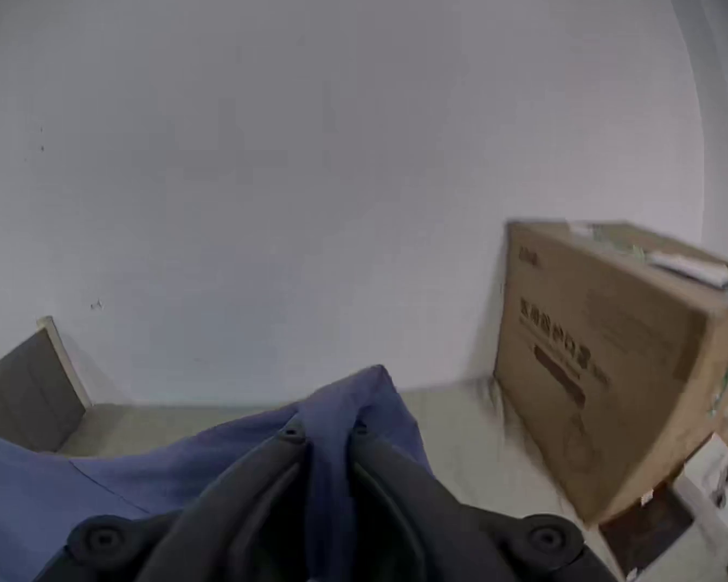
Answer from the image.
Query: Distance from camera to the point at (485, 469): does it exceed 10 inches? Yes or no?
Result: Yes.
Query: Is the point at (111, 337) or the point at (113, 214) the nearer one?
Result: The point at (113, 214).
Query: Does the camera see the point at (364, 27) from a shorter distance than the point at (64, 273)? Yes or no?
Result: Yes.
